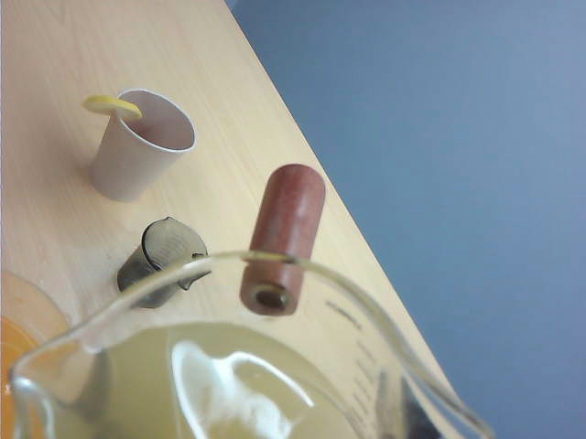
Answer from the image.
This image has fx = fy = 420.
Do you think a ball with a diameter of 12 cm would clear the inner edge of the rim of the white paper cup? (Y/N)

N

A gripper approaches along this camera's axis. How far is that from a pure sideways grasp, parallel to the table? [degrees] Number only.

34

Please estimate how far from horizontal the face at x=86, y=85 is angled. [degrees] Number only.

0

